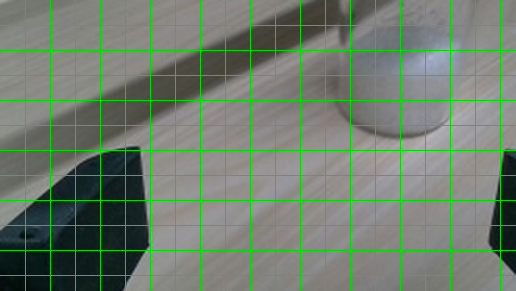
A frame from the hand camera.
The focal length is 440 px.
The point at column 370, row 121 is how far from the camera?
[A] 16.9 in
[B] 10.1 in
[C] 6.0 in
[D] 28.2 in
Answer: B
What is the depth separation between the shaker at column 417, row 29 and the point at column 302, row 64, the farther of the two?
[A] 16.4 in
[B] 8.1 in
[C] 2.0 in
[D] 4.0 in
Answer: D
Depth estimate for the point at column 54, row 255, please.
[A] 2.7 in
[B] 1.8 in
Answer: A
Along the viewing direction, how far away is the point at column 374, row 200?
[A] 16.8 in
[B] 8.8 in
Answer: B
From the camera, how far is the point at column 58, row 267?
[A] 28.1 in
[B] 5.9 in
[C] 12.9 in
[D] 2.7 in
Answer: D
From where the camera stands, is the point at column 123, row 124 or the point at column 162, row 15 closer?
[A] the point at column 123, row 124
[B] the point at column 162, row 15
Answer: A
